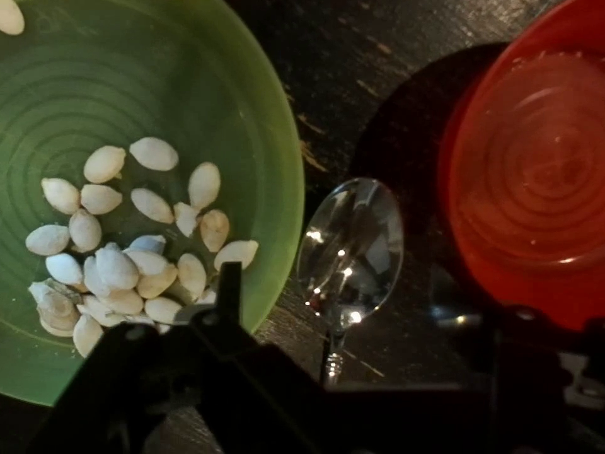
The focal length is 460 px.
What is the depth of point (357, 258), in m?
0.18
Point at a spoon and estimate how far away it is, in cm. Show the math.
Location: (353, 250)
Edges: (298, 257), (385, 300)
Span in pixels = √((385 - 298)² + (300 - 257)²) = 97 px
True span ≈ 4.1 cm
Depth = focal length × true span / span in pixels = 460 × 4.1 / 97 = 19.4 cm
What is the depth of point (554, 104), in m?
0.18
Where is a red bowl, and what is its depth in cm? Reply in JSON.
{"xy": [546, 164], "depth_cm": 18.7}
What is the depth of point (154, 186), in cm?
19.5
